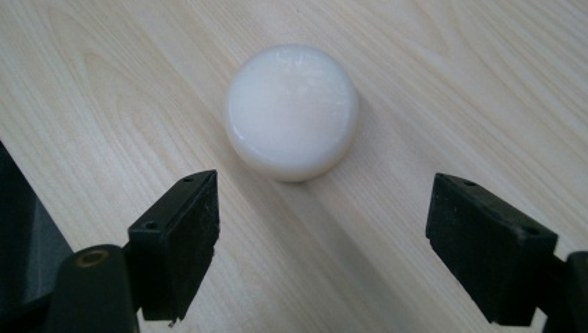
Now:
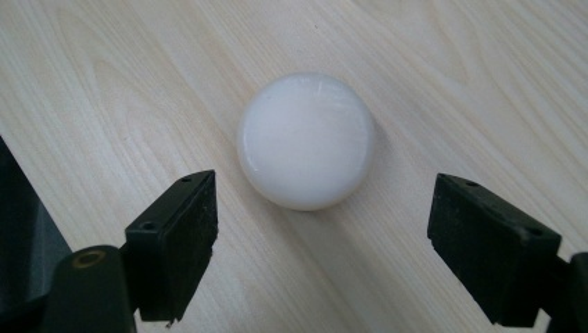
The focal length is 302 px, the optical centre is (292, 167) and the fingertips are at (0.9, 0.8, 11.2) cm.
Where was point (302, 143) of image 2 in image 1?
[285, 109]
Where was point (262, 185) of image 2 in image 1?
[248, 152]
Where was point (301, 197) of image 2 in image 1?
[288, 164]
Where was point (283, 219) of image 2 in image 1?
[274, 195]
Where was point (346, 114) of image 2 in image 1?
[327, 80]
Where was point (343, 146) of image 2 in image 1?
[326, 110]
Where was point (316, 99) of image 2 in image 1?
[298, 68]
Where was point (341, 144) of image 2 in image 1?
[324, 109]
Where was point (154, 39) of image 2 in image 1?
[142, 31]
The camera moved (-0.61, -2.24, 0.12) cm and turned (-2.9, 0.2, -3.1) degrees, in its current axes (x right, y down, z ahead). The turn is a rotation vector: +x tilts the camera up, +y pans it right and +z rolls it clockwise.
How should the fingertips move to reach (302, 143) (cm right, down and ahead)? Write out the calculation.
Same point in image 1: (285, 109)
Lens distortion: small
With the camera's turn undone = (285, 109) rotated by (2.9, -0.2, 3.1) degrees = (287, 93)
Disparity in y = 93 - 143 = -50 px
Pixels from centre = 93 - 167 = -74 px
Depth = (focal length × move down - pixels from centre × move ahead) / disparity = (302 × (-2.24) - (-74) × 0.12) / (-50) = (-676.48 - (-8.88)) / (-50) = -667.6 / (-50) = 13.4 cm
Right of the camera = (x - centre x) × depth / focal length = (302 - 292) × 13.4 / 302 = 0.4 cm
Down from the camera = (y - centre y) × depth / focal length = (143 - 167) × 13.4 / 302 = -1.1 cm
From the fingertips = (right, down, depth) - fingertips = (0.4, -1.1, 13.4) - (0.9, 0.8, 11.2) = (-0.5, -1.9, 2.2) cm
Between the fingers? no
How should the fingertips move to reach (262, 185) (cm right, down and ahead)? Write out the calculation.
Same point in image 1: (248, 152)
Lens distortion: small
With the camera's turn undone = (248, 152) rotated by (2.9, -0.2, 3.1) degrees = (248, 134)
Disparity in y = 134 - 185 = -51 px
Pixels from centre = 134 - 167 = -33 px
Depth = (focal length × move down - pixels from centre × move ahead) / disparity = (302 × (-2.24) - (-33) × 0.12) / (-51) = (-676.48 - (-3.96)) / (-51) = -672.52 / (-51) = 13.2 cm
Right of the camera = (x - centre x) × depth / focal length = (262 - 292) × 13.2 / 302 = -1.3 cm
Down from the camera = (y - centre y) × depth / focal length = (185 - 167) × 13.2 / 302 = 0.8 cm
From the fingertips = (right, down, depth) - fingertips = (-1.3, 0.8, 13.2) - (0.9, 0.8, 11.2) = (-2.2, 0.0, 2.0) cm
Between the fingers? no
